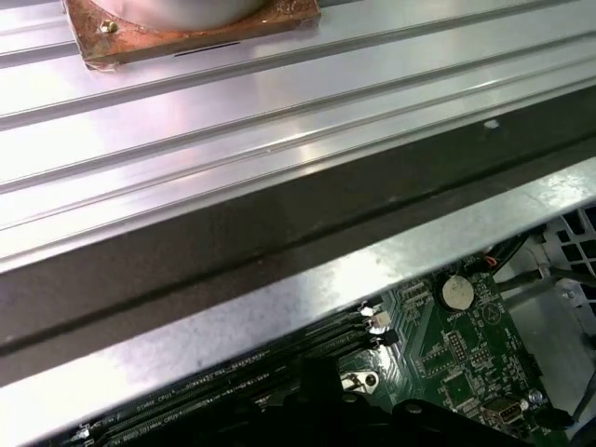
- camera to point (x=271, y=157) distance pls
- About 22.4 centimetres.
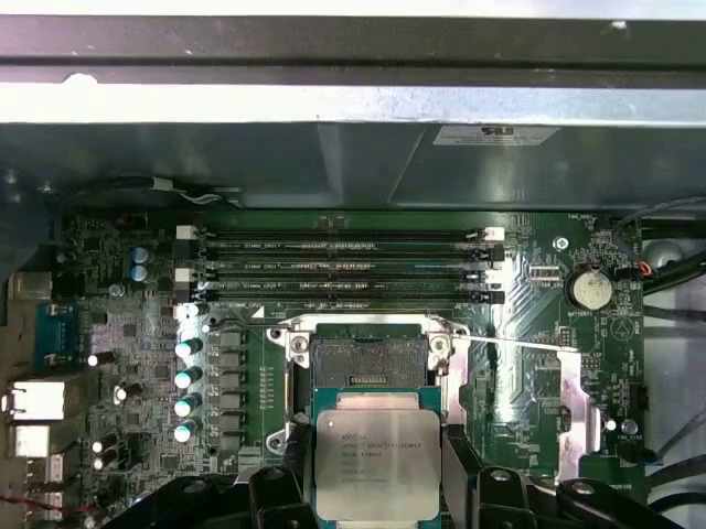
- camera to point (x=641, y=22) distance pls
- About 7.5 centimetres.
